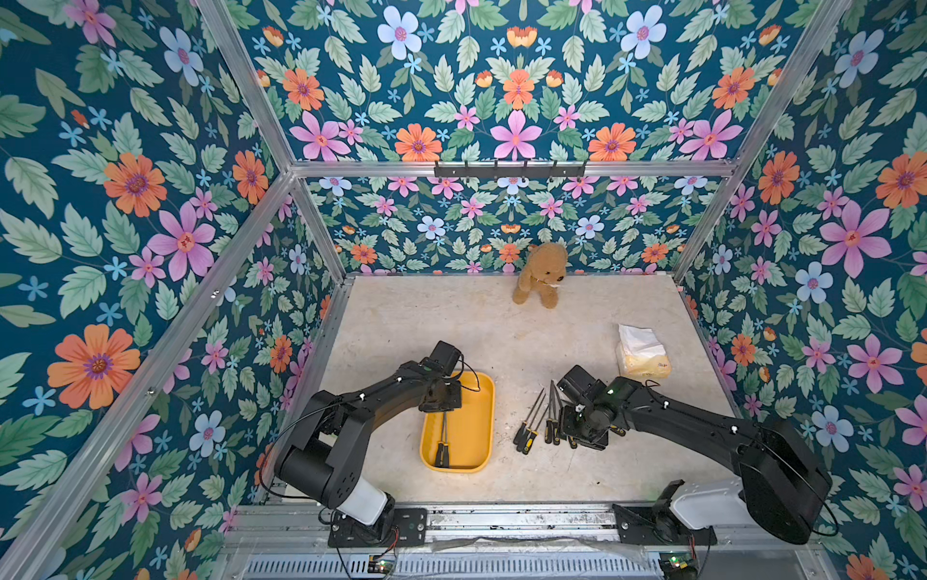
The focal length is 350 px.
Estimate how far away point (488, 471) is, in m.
0.83
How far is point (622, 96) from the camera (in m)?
0.83
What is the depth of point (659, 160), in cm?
95.4
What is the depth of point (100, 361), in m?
0.52
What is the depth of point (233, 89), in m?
0.77
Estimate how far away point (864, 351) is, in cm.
65.5
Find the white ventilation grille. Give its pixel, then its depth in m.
(257, 567), 0.714 m
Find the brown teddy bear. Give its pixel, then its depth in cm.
(543, 272), 101.8 cm
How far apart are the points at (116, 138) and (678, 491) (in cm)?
109.8
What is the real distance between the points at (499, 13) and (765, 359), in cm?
99.9
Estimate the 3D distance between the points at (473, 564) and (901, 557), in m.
0.74
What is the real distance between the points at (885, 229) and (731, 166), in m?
0.40
